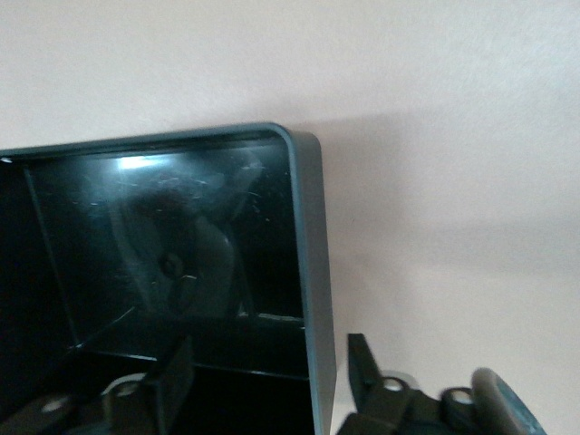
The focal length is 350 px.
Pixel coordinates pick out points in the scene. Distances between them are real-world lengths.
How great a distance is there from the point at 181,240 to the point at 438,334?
0.228m

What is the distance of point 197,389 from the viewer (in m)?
0.311

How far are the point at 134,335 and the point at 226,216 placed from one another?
0.177m

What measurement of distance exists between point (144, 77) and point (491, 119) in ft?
0.862

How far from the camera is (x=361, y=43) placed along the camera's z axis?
0.235 m

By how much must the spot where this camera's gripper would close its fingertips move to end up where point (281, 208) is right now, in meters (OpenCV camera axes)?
(0.002, -0.068, 0.109)

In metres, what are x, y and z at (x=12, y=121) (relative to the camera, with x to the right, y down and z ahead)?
(-0.271, -0.094, 0.336)

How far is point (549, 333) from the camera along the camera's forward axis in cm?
25.3

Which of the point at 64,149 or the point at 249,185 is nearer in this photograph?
the point at 64,149

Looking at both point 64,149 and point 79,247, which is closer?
point 64,149

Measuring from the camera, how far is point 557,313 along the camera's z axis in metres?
0.247

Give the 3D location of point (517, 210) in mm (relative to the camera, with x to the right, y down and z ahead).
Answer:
(153, -6, 236)

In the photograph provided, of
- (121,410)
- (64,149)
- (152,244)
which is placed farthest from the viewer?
(152,244)

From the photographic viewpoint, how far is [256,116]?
268mm

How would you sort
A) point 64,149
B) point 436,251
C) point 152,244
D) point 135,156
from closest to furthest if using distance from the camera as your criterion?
point 64,149, point 436,251, point 135,156, point 152,244

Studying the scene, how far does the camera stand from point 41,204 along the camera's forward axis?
344 mm

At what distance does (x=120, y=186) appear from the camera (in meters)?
0.312

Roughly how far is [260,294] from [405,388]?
0.203 m

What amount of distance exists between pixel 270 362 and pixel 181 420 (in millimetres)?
85

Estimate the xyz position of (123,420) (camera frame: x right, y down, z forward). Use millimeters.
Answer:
(-44, 53, 90)

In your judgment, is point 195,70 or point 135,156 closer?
point 195,70

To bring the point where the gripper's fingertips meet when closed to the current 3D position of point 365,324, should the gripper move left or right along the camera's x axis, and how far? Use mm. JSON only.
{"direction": "right", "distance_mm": 72}

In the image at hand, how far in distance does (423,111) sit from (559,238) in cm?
12.5

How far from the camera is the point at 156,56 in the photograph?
27.8 centimetres

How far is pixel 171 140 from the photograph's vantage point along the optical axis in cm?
20.2

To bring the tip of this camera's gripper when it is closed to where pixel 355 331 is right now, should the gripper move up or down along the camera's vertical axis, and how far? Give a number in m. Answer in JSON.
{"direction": "down", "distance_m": 0.035}

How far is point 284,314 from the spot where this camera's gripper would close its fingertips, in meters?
0.139
